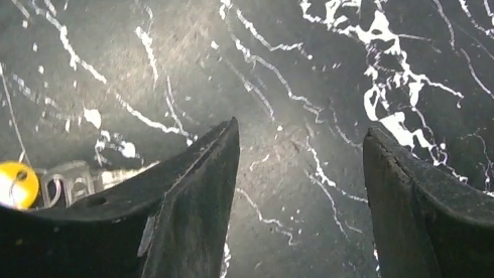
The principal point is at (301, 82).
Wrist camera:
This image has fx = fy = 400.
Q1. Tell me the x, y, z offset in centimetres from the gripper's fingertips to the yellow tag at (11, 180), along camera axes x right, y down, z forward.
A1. (-11.9, 2.2, 1.4)

